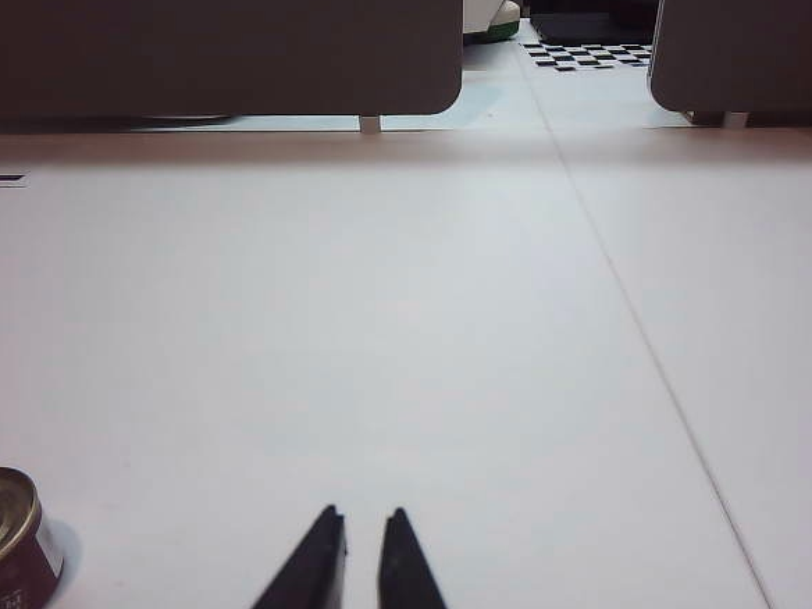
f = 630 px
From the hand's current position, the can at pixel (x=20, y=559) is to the left.
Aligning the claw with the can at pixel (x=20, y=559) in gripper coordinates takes 13.7 cm to the left and 11.7 cm down.
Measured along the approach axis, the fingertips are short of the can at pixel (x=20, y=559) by 7.5 cm.
